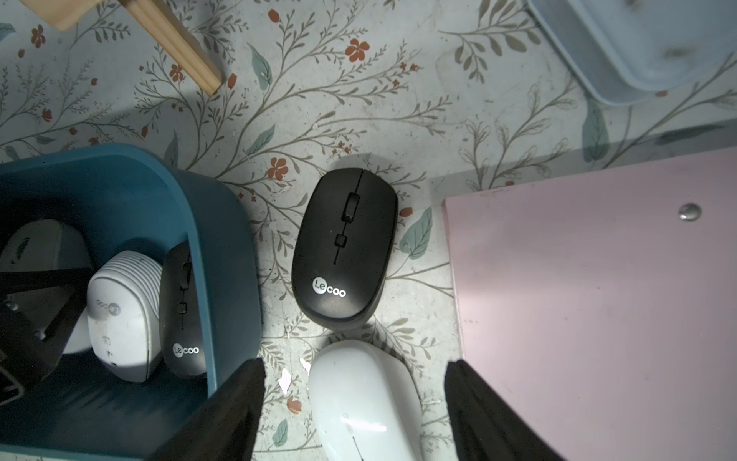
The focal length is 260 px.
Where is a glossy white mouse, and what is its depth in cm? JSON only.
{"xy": [365, 402], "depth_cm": 15.4}
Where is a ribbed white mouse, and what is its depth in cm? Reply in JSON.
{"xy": [119, 314], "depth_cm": 18.6}
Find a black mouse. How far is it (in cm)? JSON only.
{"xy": [182, 311], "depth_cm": 17.5}
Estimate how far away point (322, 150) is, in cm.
17.8
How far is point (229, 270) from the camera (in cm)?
15.0
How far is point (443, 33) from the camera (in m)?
0.157
